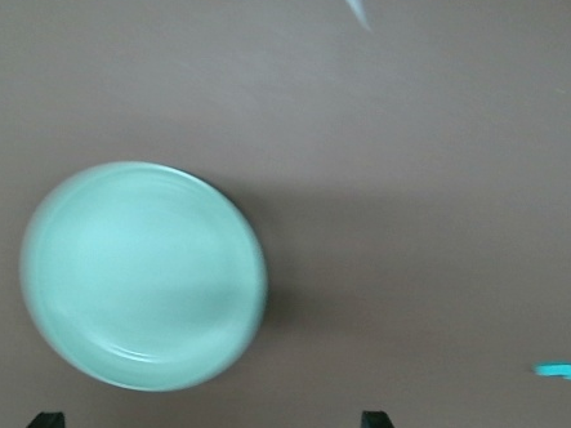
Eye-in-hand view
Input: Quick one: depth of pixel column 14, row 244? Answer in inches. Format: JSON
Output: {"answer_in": 16.8}
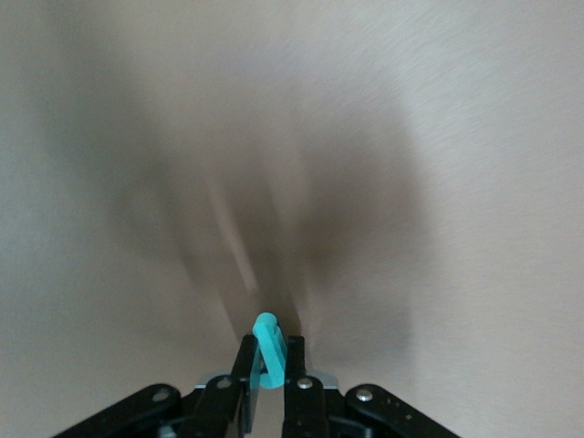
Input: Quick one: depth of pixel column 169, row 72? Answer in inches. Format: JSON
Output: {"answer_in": 5.5}
